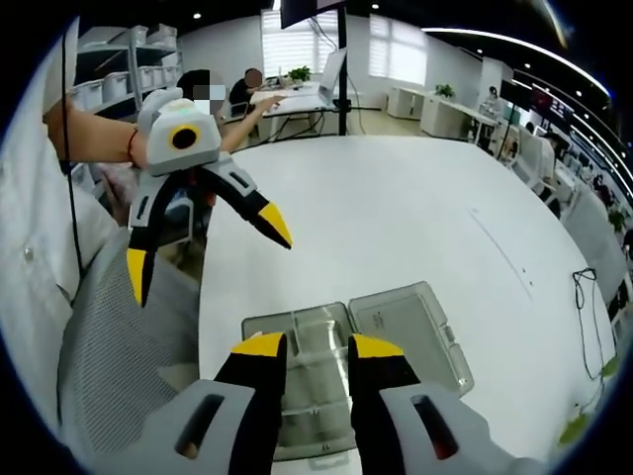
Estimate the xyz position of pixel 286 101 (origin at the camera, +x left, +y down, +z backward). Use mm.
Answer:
(134, -618, -762)

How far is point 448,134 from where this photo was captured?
2.922 m

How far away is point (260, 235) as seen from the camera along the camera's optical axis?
1.172ft

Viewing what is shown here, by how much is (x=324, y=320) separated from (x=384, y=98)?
5320mm

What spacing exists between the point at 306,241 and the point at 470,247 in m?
0.313

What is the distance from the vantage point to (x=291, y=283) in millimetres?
291

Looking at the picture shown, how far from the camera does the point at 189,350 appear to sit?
0.741ft

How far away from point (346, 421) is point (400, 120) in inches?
188.12

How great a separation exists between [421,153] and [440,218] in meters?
0.361

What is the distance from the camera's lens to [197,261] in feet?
3.800

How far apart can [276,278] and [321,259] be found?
7.4 centimetres

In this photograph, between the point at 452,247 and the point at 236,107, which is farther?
the point at 236,107

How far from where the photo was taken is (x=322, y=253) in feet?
1.071

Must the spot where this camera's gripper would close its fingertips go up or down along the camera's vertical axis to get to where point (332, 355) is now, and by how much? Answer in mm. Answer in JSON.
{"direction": "down", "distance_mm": 70}

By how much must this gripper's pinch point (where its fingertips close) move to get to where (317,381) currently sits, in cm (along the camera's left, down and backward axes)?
(0.3, 9.4, -7.2)

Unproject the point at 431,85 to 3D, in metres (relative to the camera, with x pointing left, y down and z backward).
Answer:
(-2.900, -3.963, -3.575)

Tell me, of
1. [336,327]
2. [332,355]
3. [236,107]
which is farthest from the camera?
[236,107]

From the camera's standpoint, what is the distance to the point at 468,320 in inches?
9.12

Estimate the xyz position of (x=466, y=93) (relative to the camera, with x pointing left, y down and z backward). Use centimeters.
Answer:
(-403.7, -402.4, -345.1)

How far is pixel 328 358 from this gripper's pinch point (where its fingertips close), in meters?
0.117

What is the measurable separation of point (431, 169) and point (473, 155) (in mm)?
403

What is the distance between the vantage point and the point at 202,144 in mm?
144

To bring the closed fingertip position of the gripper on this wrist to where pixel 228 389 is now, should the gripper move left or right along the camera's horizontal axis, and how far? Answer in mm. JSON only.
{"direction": "left", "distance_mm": 35}

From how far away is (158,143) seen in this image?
114 millimetres

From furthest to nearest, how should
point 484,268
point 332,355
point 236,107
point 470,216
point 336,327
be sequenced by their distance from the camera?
point 236,107, point 470,216, point 484,268, point 336,327, point 332,355

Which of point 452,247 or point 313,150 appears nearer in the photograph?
point 452,247
